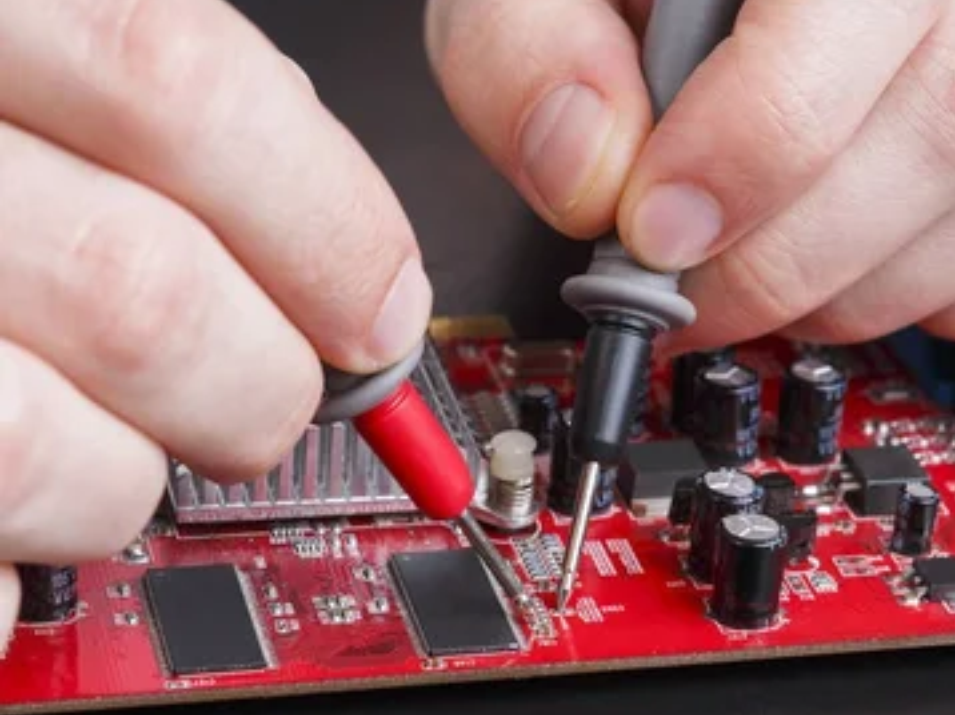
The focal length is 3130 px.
| lens-to-black capacitor @ column 748, row 572 distance | 327 millimeters |
| the integrated circuit chip @ column 452, row 604 observed depth | 327 millimeters |
| the point at column 449, row 590 depth value | 330 millimeters |
| depth of the point at column 276, row 676 | 315 millimeters |
| the point at column 774, row 30 distance to camera | 320 millimeters |
